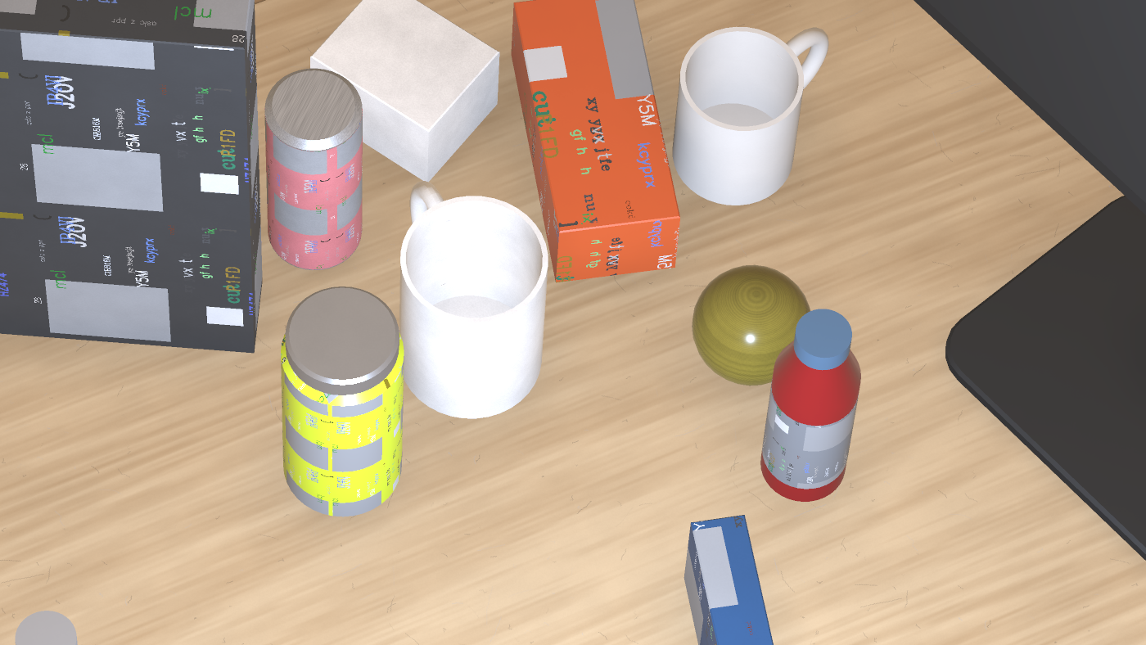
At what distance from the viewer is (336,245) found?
2.86 meters

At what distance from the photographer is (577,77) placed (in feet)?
9.48

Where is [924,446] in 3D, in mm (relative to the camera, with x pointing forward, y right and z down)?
(2841, 195, 69)

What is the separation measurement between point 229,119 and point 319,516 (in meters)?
0.27

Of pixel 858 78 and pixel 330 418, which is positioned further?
pixel 858 78

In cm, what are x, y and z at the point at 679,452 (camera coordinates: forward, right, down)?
(283.4, 5.9, 7.2)

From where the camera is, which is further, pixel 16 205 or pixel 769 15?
pixel 769 15

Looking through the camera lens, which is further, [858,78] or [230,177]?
[858,78]

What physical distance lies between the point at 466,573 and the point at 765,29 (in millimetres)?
397

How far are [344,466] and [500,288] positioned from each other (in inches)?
6.63

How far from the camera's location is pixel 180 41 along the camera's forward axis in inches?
101.95

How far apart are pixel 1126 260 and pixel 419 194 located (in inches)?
16.01

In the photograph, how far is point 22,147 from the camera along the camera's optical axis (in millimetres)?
2684

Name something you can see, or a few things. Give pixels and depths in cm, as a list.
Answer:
- ball (746, 322): 280.4 cm

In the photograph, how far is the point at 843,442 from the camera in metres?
2.78

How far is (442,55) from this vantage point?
2.89 meters

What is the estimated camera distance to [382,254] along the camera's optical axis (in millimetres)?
2891

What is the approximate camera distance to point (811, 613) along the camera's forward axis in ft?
9.14
